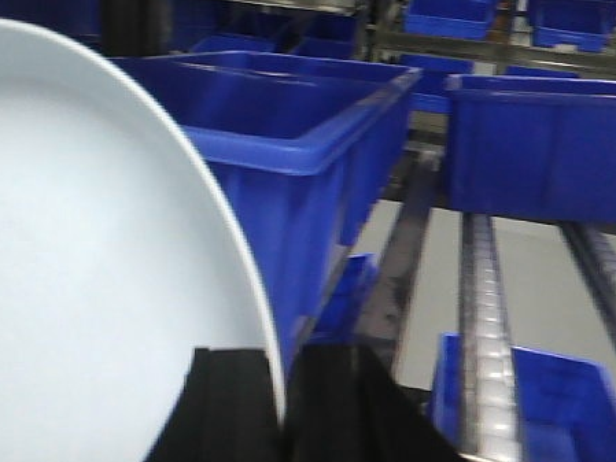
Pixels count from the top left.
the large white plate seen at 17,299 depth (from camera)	15.1 centimetres
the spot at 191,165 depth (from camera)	13.5 centimetres
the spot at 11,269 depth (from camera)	15.1 centimetres
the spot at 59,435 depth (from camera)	15.1 centimetres
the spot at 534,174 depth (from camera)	90.1 centimetres
